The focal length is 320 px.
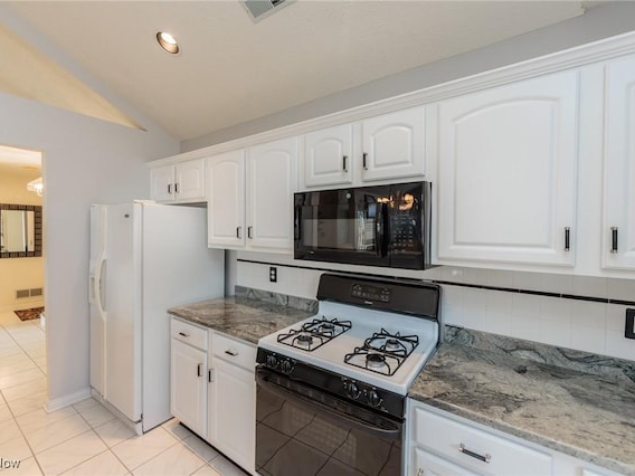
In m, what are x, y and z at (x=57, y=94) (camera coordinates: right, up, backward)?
(-2.33, 1.28, -2.82)

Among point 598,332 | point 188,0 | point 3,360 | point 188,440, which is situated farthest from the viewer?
point 3,360

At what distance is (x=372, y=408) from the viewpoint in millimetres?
1310

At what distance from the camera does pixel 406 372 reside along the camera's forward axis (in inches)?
53.1

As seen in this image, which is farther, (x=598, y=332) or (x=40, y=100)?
(x=40, y=100)

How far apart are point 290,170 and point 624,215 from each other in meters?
1.56

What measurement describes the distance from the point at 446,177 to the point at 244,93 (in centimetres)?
174

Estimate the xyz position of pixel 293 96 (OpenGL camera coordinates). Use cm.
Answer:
(-18, 105, -235)

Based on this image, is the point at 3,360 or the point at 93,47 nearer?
the point at 93,47

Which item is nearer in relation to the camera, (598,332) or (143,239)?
(598,332)

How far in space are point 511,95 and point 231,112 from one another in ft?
6.96

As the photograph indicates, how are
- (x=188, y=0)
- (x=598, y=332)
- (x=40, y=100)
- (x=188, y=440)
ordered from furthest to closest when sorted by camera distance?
(x=40, y=100) > (x=188, y=440) > (x=188, y=0) > (x=598, y=332)

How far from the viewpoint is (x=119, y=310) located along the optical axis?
2.40 metres

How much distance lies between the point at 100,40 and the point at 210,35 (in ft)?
3.11

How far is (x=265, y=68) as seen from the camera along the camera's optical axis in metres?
2.17

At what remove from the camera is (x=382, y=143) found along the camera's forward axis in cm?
163

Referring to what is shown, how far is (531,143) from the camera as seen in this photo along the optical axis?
4.12ft

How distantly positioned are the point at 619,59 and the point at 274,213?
1.71m

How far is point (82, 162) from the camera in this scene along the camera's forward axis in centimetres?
275

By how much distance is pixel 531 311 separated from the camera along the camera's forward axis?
5.07 feet

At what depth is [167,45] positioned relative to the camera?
2.20 meters

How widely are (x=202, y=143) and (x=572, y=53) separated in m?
2.90

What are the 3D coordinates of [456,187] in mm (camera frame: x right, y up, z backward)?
(624, 229, -1432)
